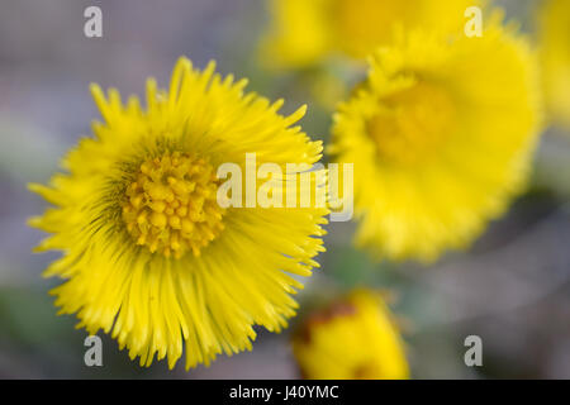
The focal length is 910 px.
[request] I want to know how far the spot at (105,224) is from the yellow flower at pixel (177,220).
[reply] 0.6cm
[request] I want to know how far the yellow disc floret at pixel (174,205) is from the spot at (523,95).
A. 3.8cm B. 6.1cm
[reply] A
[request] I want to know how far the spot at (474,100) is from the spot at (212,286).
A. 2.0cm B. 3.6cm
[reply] B
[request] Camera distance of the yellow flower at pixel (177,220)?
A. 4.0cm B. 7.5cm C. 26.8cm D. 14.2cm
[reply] B
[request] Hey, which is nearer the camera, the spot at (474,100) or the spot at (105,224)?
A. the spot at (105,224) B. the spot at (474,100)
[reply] A
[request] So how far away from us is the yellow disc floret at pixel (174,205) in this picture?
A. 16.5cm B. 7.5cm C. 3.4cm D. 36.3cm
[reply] B
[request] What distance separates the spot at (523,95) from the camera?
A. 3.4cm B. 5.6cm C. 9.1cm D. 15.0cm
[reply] C
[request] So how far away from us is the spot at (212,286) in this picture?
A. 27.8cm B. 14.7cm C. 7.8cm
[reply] C
